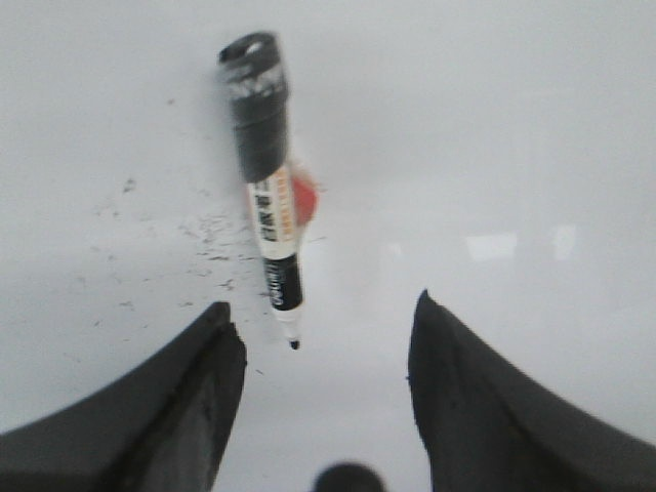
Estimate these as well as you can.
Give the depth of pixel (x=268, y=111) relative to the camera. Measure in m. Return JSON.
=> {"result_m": 0.165}
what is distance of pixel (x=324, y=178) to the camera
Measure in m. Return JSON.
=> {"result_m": 0.212}
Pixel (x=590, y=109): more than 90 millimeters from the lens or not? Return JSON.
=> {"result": true}
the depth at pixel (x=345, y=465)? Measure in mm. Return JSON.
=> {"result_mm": 336}
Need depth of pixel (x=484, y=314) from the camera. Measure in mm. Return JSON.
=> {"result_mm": 260}
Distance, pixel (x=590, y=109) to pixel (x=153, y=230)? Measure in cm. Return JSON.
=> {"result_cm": 18.8}
